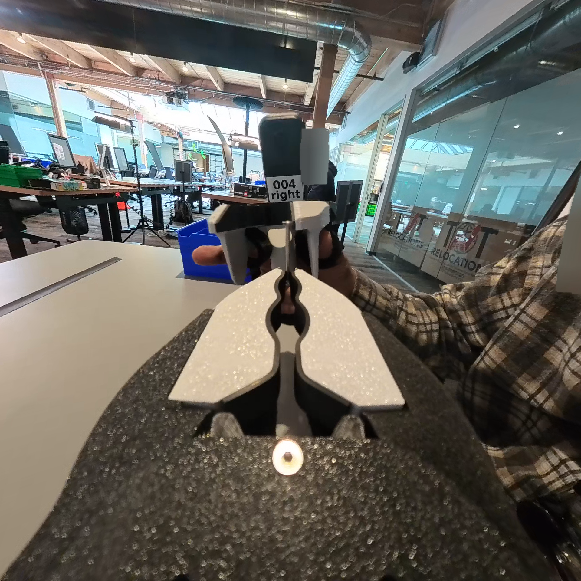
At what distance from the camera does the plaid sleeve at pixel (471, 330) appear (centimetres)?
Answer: Maybe 32.6 centimetres.
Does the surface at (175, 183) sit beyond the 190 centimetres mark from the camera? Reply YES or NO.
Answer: YES
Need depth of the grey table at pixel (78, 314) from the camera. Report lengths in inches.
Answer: That's 14.7 inches.
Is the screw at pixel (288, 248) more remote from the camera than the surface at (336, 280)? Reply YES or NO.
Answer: NO
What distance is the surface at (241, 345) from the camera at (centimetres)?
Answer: About 8.0 centimetres from the camera.
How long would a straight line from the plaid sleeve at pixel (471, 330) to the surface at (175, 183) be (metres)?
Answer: Roughly 4.244 metres.
